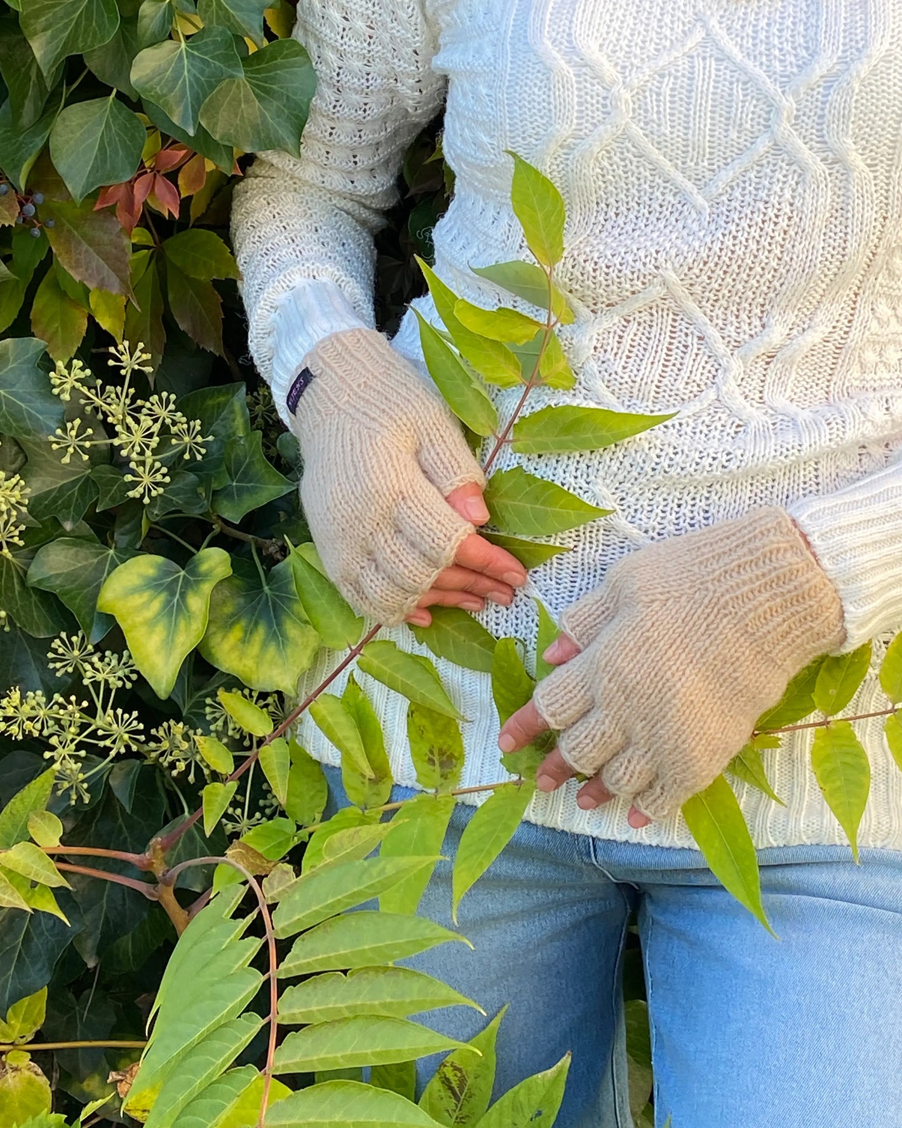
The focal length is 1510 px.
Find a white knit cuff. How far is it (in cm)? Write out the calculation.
Location: (305, 330)
Endpoints: (273, 400), (330, 282)
Span in the image = √((330 − 273)² + (400 − 282)²) = 131 px
Actual span ≈ 7.9 cm
Distance from the camera = focal length × actual span ÷ span in the image = 1510 × 7.9 ÷ 131 = 91.1 cm
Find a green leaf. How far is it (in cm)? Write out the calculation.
Location: (359, 1045)
Endpoints: (275, 1052), (465, 1042)
Span in the image = √((465 − 275)² + (1052 − 1042)²) = 190 px
Actual span ≈ 8.0 cm
Distance from the camera = focal length × actual span ÷ span in the image = 1510 × 8.0 ÷ 190 = 63.6 cm
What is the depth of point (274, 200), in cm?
95.2
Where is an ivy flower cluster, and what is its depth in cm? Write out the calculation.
Location: (126, 421)
Endpoints: (56, 365), (199, 459)
Span in the image = √((199 − 56)² + (459 − 365)²) = 171 px
Actual span ≈ 10.1 cm
Distance from the camera = focal length × actual span ÷ span in the image = 1510 × 10.1 ÷ 171 = 89.2 cm
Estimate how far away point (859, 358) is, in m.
0.82
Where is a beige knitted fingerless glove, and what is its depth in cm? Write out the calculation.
Location: (688, 654)
Endpoints: (577, 769), (803, 539)
Span in the image = √((803 − 577)² + (769 − 539)²) = 322 px
Actual span ≈ 16.5 cm
Distance from the camera = focal length × actual span ÷ span in the image = 1510 × 16.5 ÷ 322 = 77.4 cm
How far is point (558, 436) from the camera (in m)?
0.78
